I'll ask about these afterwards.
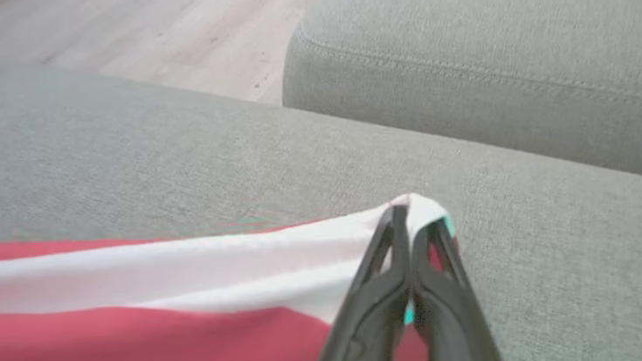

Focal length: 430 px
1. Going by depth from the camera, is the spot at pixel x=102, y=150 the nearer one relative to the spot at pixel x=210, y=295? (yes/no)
No
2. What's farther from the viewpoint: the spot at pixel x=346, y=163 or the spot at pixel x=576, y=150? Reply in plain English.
Of the spot at pixel x=346, y=163 and the spot at pixel x=576, y=150, the one sitting further away is the spot at pixel x=576, y=150.
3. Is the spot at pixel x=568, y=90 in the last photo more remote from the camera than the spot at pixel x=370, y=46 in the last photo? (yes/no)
No
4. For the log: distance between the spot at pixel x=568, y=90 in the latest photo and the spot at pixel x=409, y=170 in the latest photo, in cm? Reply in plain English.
The spot at pixel x=409, y=170 in the latest photo lies at a distance from the spot at pixel x=568, y=90 in the latest photo of about 18.2 cm.
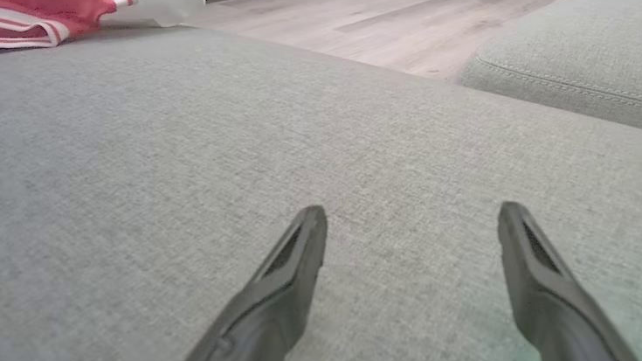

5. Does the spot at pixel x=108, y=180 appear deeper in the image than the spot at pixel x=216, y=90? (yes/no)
No
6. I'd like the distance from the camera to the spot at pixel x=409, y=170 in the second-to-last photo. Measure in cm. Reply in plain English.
The depth of the spot at pixel x=409, y=170 in the second-to-last photo is 23.4 cm.
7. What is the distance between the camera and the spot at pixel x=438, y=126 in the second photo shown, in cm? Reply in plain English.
From the lens, the spot at pixel x=438, y=126 in the second photo shown is about 19.7 cm away.
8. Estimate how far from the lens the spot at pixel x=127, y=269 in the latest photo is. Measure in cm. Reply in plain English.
The scene depth at the spot at pixel x=127, y=269 in the latest photo is 13.0 cm.
